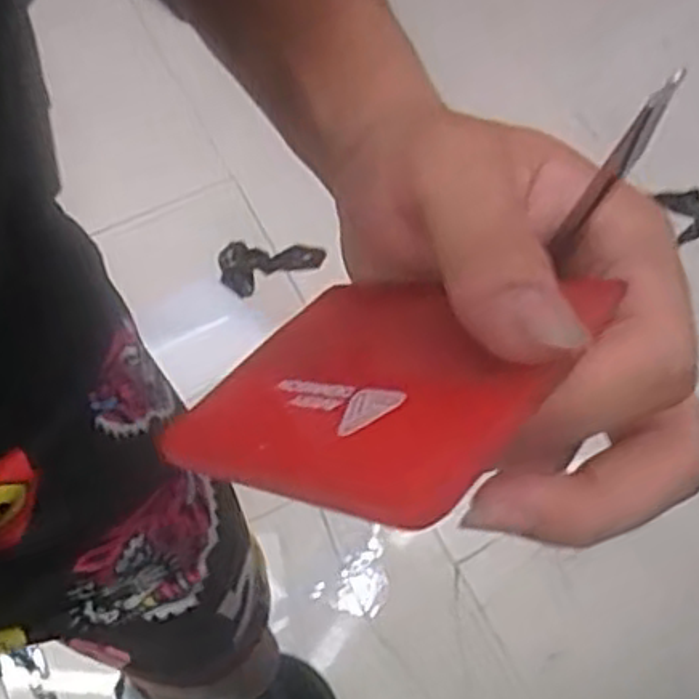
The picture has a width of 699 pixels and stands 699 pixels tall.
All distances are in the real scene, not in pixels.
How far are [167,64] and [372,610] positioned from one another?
1.021 m

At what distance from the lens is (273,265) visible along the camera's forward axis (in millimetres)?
1547

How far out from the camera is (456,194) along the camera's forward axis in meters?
0.207

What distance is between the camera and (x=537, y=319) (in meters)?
0.184

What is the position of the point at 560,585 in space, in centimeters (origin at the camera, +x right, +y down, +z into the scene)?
(27.3, 30.7, 123.5)

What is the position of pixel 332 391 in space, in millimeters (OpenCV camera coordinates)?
(-4, 10, 222)

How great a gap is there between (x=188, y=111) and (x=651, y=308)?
154.8 centimetres

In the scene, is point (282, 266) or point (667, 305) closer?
point (667, 305)

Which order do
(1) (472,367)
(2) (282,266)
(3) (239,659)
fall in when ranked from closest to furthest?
1. (1) (472,367)
2. (3) (239,659)
3. (2) (282,266)

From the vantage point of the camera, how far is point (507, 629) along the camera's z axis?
1222 mm

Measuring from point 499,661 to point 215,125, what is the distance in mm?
999

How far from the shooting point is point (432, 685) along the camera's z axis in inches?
47.29

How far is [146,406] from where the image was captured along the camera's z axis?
0.524m

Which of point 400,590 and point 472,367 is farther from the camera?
point 400,590

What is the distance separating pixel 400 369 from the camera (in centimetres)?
21.4

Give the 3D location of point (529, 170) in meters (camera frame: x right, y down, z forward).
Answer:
(0.043, -0.043, 0.224)

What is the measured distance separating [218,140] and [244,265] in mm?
254

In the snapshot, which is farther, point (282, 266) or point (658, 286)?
point (282, 266)

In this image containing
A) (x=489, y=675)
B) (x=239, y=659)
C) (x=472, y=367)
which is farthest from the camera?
(x=489, y=675)

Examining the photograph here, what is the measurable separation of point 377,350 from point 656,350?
0.064 metres

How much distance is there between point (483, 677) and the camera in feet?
3.942

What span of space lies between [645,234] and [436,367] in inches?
2.25

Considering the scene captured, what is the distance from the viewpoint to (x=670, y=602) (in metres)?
1.233
